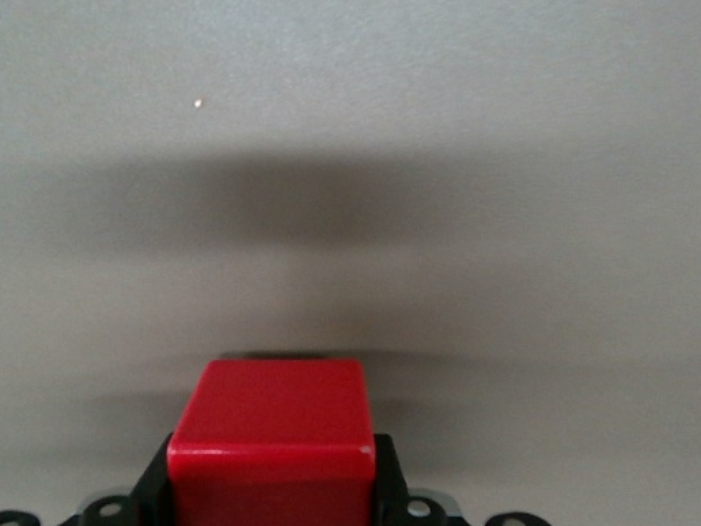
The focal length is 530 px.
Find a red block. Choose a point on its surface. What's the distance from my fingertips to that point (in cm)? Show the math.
Where the fingertips would meet: pixel (278, 461), depth ≈ 16.4 cm
Red block: pixel (272, 441), depth ≈ 12.3 cm
Forward = object depth - fingertip depth = 12.3 - 16.4 = -4.1 cm
Right of the fingertips ≈ 0.1 cm
Down from the fingertips ≈ -2.0 cm
Distance = sqrt(forward^2 + right^2 + down^2) = sqrt((-4.1)^2 + 0.1^2 + (-2.0)^2) = 4.6 cm
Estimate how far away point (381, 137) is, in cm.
15.5
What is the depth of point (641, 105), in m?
0.151
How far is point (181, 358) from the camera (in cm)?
17.5
